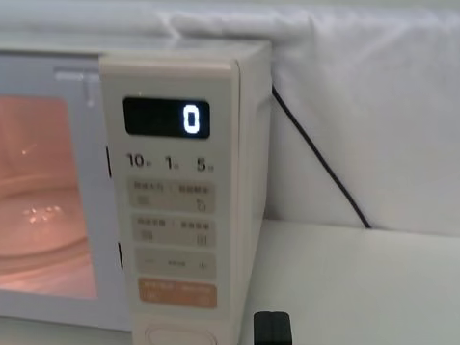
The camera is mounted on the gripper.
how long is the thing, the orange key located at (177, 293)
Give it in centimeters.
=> 6 cm
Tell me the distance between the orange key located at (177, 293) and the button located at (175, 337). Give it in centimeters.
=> 4 cm
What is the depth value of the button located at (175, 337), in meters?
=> 0.30 m
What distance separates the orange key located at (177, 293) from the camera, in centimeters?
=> 28 cm
